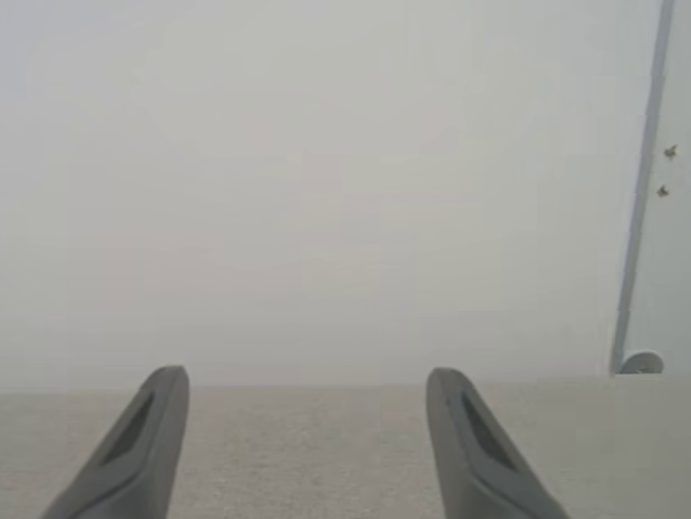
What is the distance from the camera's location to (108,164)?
53.9 cm

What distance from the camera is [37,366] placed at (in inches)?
23.87

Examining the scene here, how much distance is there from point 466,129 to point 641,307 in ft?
0.848

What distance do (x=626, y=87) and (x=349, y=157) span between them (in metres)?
0.240

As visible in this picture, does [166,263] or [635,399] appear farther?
[166,263]

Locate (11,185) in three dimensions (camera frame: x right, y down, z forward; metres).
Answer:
(-0.310, -0.069, 0.543)

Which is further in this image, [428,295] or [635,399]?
[428,295]

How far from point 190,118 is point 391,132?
0.582 feet

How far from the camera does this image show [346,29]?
511mm

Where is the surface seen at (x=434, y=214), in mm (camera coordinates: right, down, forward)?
(80, -40, 564)

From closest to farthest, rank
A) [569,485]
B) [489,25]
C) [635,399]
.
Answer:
[569,485], [635,399], [489,25]

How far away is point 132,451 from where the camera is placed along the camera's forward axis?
8.6cm

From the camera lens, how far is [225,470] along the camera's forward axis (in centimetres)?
34.7

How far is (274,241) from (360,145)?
0.119 meters

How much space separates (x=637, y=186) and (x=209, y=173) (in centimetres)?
38.5

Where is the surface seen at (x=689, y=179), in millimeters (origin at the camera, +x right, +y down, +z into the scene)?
(314, -73, 581)

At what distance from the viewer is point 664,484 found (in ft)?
1.090

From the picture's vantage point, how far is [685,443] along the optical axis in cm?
36.8

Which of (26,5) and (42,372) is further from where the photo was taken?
(42,372)

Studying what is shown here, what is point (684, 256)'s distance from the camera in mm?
605

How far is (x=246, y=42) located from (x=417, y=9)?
14.4 centimetres

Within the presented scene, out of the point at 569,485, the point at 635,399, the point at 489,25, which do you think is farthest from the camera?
the point at 489,25

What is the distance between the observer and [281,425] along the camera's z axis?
393 mm
